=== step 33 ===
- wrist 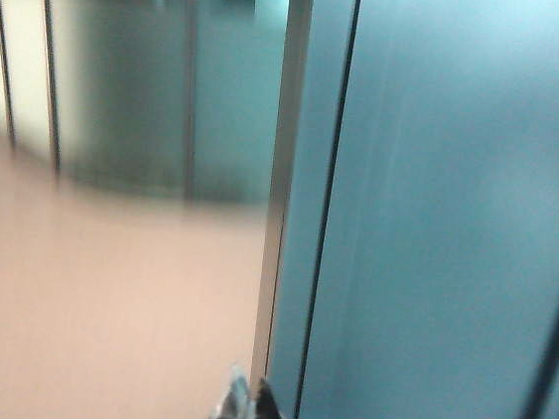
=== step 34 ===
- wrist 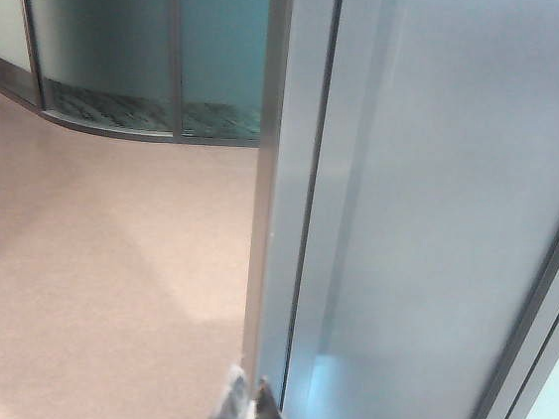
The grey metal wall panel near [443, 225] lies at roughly 359 millimeters from the camera.
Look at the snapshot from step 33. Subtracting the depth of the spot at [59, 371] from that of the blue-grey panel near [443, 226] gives -1157 millimeters.
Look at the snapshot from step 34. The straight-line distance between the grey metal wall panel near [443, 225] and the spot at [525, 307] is 139 millimeters.
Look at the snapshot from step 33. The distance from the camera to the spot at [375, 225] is 330 millimeters.
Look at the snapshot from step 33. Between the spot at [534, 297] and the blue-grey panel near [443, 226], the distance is 115 millimeters.
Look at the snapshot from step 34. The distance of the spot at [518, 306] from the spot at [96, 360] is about 1222 millimeters.
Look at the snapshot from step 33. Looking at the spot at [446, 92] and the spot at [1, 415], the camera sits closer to the spot at [446, 92].
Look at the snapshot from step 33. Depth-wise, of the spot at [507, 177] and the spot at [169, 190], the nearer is the spot at [507, 177].
